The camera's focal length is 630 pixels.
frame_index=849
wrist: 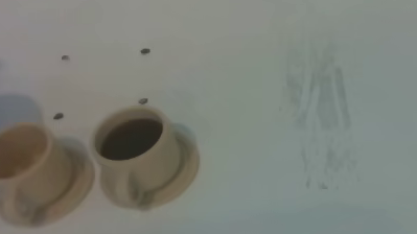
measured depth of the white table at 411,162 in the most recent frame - 45.2 centimeters
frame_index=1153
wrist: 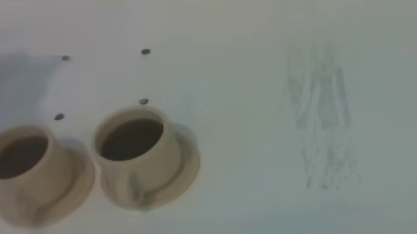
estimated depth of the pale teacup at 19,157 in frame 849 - 47.2 centimeters
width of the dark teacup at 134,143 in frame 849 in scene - 5.9 centimeters
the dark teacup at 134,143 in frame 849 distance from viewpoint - 46.7 centimeters
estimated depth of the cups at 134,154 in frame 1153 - 46.7 centimeters
